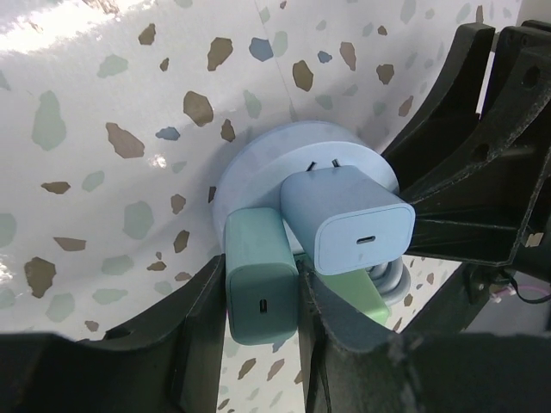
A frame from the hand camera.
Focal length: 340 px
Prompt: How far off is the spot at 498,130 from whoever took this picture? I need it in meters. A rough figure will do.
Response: Its depth is about 0.14 m.

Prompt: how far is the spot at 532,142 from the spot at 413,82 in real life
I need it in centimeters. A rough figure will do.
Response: It's about 15 cm.

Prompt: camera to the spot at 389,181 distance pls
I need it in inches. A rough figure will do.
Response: Depth: 7 in.

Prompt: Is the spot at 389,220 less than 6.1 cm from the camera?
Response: no

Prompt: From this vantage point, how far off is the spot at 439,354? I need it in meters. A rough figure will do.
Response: 0.03 m or so.

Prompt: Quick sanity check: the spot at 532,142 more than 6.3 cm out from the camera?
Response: yes

